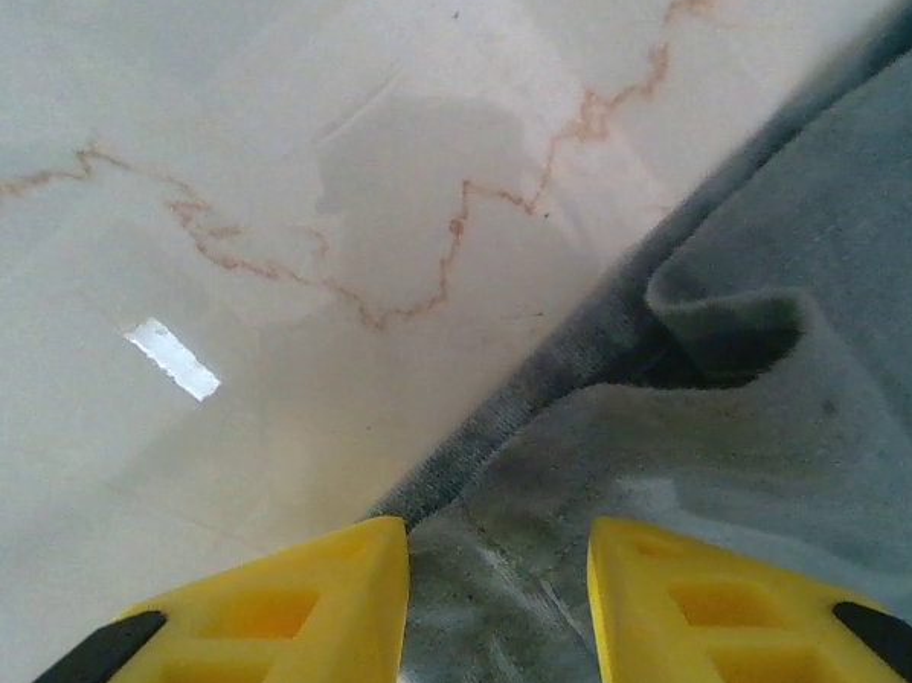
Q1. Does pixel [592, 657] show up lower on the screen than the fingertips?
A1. Yes.

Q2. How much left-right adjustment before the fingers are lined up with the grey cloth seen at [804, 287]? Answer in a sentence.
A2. The lateral move that lines the hand up with the grey cloth is 47 mm to the right.

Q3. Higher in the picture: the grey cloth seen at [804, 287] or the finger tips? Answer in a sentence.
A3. In the picture, the grey cloth seen at [804, 287] appears higher than the finger tips.

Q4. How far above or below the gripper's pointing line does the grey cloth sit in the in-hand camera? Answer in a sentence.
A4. The up/down move of the end effector in its own frame that lines it up with the grey cloth is 37 mm up.

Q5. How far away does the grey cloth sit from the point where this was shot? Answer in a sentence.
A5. In camera coordinates, the grey cloth has a depth of 91 mm.

